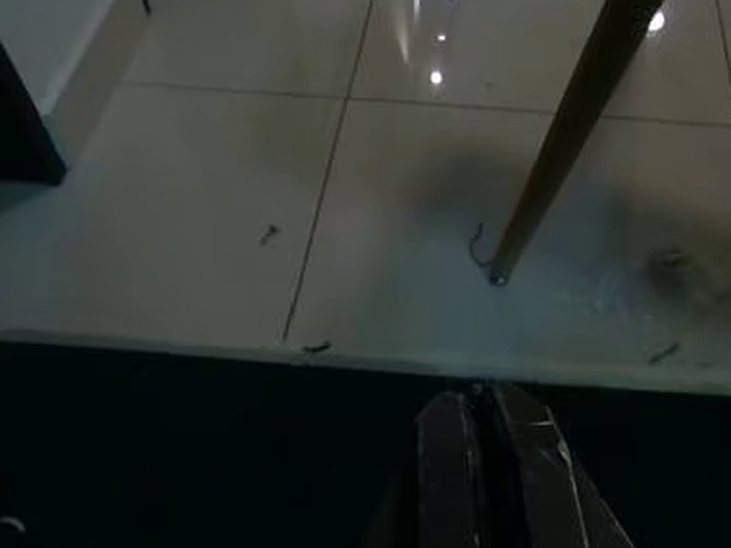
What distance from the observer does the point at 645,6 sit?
70.8cm

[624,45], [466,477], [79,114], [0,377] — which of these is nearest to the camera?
[466,477]

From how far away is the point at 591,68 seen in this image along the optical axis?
0.766m

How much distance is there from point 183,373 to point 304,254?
0.743 ft

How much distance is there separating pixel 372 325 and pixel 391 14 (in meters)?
0.640

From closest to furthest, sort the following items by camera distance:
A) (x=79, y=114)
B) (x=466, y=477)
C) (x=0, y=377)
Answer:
1. (x=466, y=477)
2. (x=0, y=377)
3. (x=79, y=114)

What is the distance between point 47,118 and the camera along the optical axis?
1.123 meters

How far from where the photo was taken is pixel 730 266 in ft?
3.361

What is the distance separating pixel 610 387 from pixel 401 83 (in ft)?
1.976

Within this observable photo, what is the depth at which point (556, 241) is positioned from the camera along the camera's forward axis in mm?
1063

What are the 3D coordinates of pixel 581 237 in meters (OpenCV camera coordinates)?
(0.297, -0.049, 1.066)

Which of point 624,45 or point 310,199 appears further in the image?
point 310,199

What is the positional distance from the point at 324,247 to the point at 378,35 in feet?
1.509

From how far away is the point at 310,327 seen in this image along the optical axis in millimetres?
1001

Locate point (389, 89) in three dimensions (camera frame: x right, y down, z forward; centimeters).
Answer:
(4.1, -28.9, 126.4)

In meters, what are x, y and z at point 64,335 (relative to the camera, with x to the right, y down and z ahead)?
(-0.372, 0.078, 1.015)

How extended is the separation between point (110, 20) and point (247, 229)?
440mm

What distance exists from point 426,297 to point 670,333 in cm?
31.2

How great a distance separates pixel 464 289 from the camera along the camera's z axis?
3.356 feet

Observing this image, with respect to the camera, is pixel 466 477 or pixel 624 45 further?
pixel 624 45

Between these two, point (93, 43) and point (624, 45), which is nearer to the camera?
point (624, 45)

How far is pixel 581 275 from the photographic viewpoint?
102.7 cm

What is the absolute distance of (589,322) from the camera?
3.233ft
